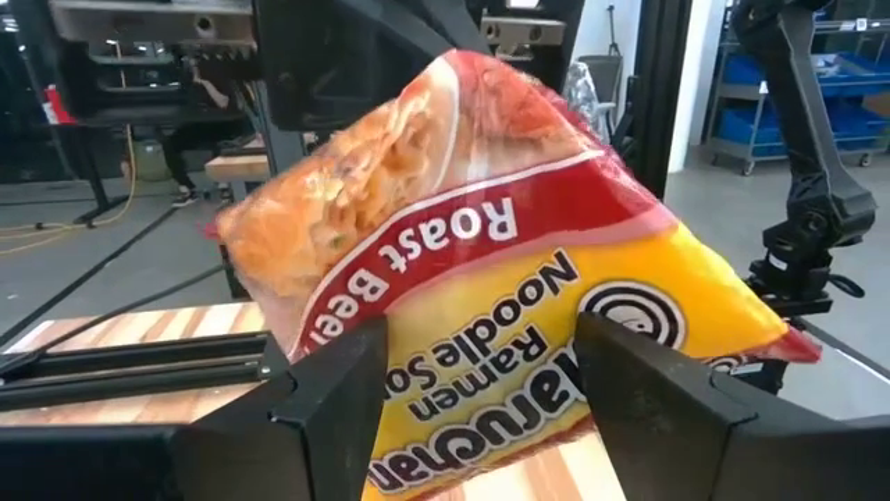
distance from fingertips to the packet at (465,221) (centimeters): 2.9
